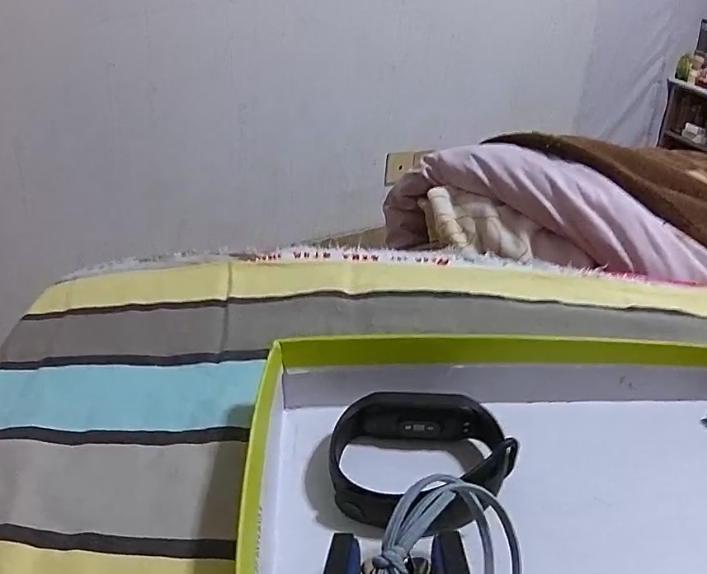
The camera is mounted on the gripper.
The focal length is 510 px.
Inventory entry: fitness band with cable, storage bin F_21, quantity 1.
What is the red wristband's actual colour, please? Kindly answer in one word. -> Black
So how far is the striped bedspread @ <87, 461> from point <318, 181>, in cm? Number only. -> 115.0
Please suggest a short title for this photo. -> Items on Striped Fabric
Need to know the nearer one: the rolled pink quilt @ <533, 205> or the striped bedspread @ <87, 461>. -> striped bedspread
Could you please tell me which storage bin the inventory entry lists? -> The entry lists storage bin F_21.
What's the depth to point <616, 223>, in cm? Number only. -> 47.7
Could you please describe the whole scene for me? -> An open, shallow box rests on a striped cloth in a room with a plain pale wall. Inside it are a black wristband and a looped grey cable. Folded bedding is piled behind, and part of a shelf shows at the upper right.
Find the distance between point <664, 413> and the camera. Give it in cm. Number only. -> 20.4
